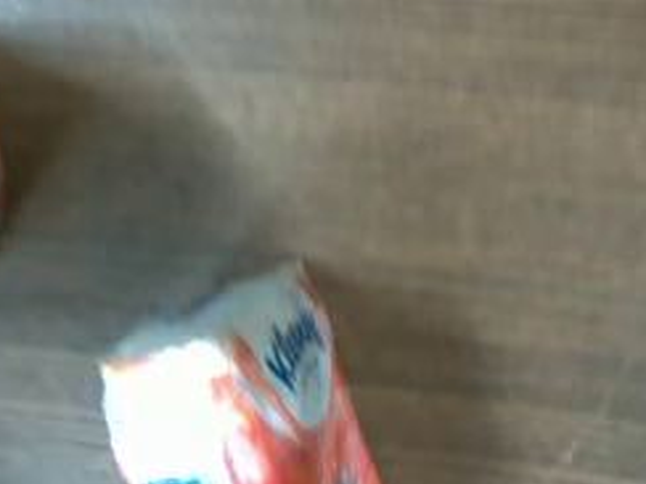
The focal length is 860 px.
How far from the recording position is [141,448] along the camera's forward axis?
13.3 cm

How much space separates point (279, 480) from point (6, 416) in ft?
0.32

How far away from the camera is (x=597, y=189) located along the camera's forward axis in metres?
0.17

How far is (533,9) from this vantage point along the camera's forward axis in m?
0.16

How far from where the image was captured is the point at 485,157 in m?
0.17

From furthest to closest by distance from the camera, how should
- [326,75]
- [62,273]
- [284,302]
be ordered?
[62,273] > [326,75] > [284,302]

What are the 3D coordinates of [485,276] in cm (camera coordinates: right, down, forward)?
(3.4, 0.7, 17.6)

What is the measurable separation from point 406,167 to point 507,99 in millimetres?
25

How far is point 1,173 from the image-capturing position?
188 mm

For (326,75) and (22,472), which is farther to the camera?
(22,472)

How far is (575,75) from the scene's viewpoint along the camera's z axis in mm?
165

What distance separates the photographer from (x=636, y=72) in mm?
162

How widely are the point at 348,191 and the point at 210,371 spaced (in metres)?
0.06

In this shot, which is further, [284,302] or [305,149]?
[305,149]

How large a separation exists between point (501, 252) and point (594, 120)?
3.2cm

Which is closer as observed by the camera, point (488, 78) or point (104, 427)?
point (488, 78)

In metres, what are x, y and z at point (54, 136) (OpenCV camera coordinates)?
(-0.057, -0.023, 0.189)

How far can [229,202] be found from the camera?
7.25 inches

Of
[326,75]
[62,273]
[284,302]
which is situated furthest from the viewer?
[62,273]

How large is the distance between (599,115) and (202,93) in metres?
0.08

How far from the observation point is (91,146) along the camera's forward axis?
18.8 centimetres

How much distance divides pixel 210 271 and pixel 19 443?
0.06 m

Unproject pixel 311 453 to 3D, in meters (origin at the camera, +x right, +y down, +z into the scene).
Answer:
(-0.002, 0.035, 0.143)
